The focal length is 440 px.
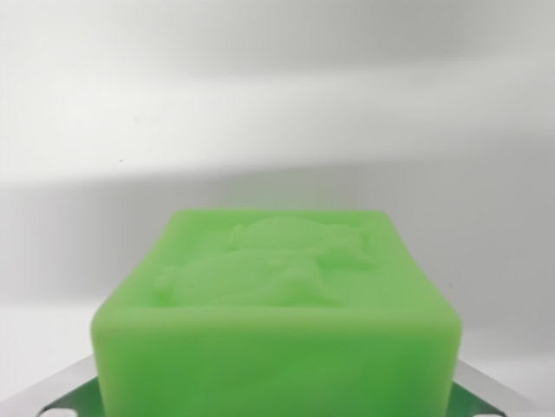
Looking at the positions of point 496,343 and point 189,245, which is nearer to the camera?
point 189,245

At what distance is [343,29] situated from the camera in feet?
0.385

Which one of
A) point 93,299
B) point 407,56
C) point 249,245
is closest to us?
point 249,245

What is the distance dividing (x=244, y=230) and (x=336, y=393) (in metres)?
0.038

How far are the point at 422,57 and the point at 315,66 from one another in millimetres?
29

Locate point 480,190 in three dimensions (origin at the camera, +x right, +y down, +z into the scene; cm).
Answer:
(5.8, -0.6, 13.0)

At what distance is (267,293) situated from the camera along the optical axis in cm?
7.4

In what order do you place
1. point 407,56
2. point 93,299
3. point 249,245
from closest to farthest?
point 249,245 < point 407,56 < point 93,299

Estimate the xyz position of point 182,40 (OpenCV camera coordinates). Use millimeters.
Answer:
(-27, -46, 119)

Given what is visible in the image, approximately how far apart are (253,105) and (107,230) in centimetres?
5.9

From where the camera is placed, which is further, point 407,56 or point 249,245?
point 407,56

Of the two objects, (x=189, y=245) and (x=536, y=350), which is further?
(x=536, y=350)

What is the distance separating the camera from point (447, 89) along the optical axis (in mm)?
122

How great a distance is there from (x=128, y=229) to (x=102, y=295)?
25 mm

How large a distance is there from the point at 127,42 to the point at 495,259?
125mm

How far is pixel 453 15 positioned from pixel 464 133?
0.031 metres

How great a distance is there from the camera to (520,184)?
0.130 m

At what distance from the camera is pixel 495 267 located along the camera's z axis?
13.7 centimetres

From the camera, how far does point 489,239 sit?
0.442 ft

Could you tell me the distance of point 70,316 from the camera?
14.4 centimetres

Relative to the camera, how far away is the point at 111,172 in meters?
0.130

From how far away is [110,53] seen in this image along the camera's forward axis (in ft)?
0.393

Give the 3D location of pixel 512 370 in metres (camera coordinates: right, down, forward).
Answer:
(0.077, 0.054, 0.148)
